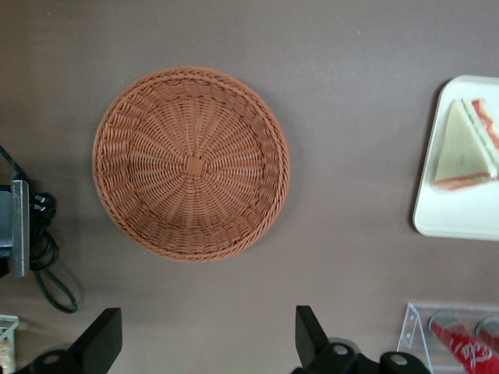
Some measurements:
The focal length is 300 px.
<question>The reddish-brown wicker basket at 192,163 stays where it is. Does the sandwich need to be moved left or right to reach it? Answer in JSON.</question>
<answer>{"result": "left"}</answer>
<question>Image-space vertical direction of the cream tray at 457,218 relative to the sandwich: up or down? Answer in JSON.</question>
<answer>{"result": "down"}</answer>
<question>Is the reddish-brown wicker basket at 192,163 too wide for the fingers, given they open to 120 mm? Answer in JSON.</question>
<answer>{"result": true}</answer>
